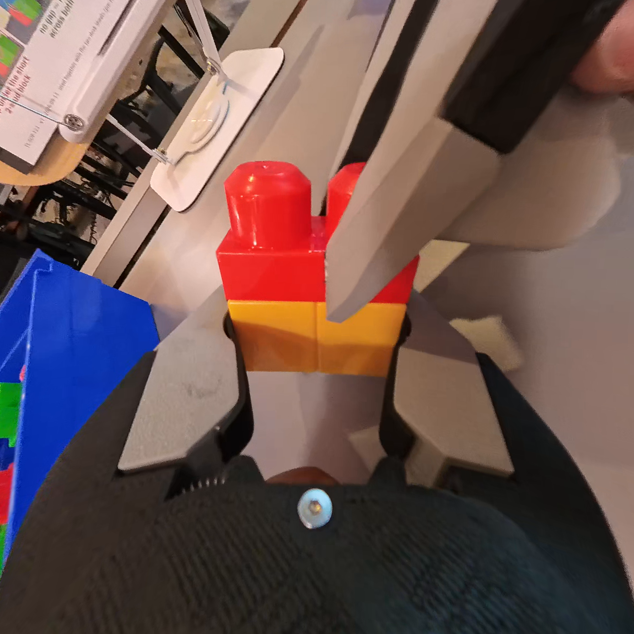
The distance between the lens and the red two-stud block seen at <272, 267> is nine centimetres.
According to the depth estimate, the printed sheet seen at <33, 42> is twenty centimetres from the camera.
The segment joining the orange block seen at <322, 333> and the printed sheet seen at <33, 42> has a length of thirty-one centimetres.
